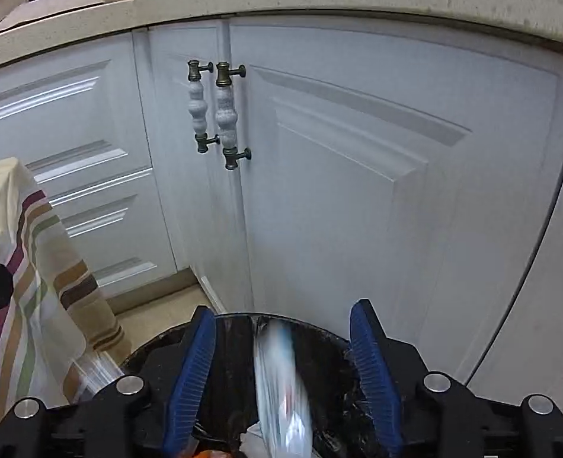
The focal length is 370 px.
Measure how far the point at (296, 16) and the point at (355, 69) are from each other. Answer in cm. Answer: 7.2
dist the point at (158, 237) to the point at (12, 19) (cm)? Answer: 64.6
The point at (513, 170) vs the point at (345, 122): is the first one nearer the camera? Reply YES or NO. Answer: YES
